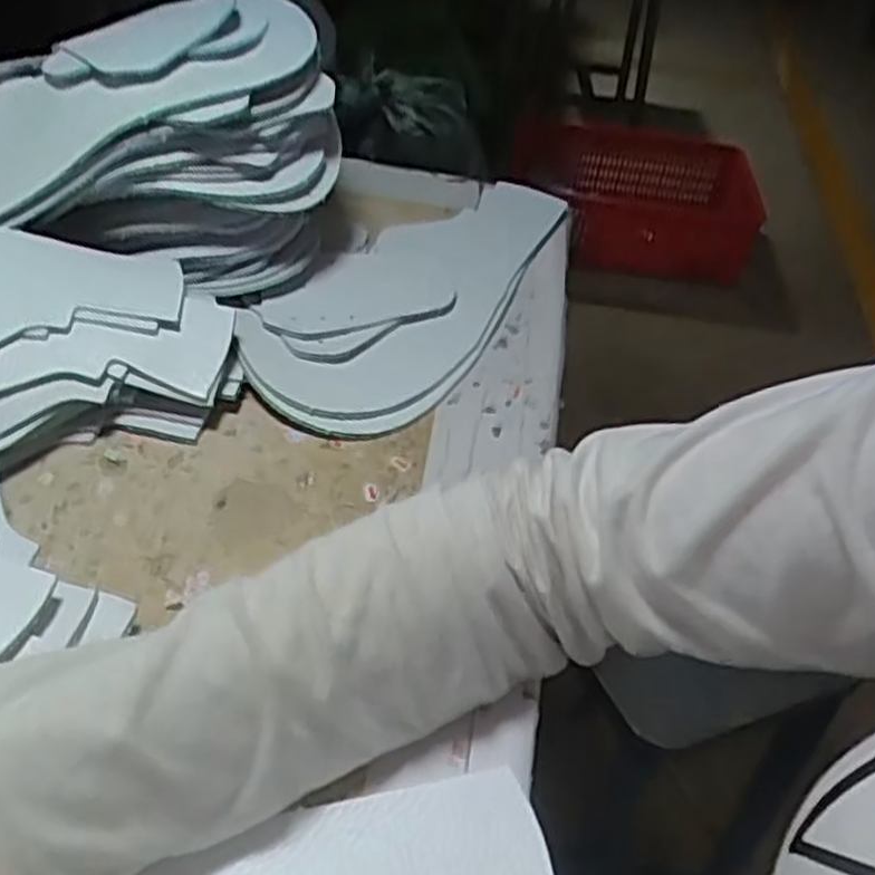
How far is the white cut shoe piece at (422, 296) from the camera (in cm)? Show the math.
Edges: (250, 386), (566, 210)
Actual size ≈ 22.3 cm
Apparent size = √((566 - 250)² + (386 - 210)²) = 362 px
Focal length ≈ 880 px
Distance = focal length · actual size / apparent size = 880 · 22.3 / 362 = 54.2 cm
